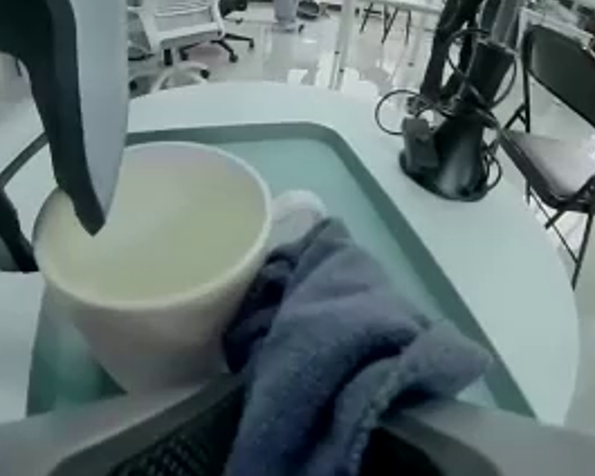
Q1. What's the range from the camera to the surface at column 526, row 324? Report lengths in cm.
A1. Depth: 21.7 centimeters.

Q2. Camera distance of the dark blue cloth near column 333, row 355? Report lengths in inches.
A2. It's about 3.3 inches away.

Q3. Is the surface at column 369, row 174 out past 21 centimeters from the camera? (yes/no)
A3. yes

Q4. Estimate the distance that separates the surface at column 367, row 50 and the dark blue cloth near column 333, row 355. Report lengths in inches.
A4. 133.4 inches or so.

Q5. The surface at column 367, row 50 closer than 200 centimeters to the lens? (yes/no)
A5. no

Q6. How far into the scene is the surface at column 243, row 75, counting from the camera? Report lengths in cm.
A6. Estimated at 217.1 centimeters.

